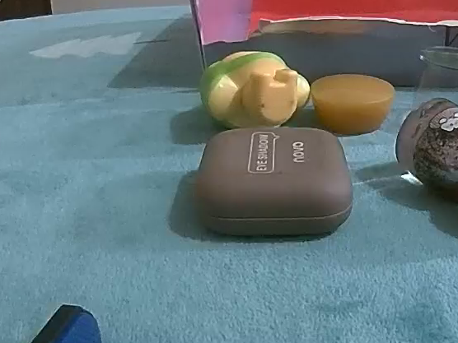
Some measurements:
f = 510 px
gripper opening for the grey case near 262,180: 47 mm
farther object (the grey case near 262,180 | the yellow-green toy near 249,87): the yellow-green toy
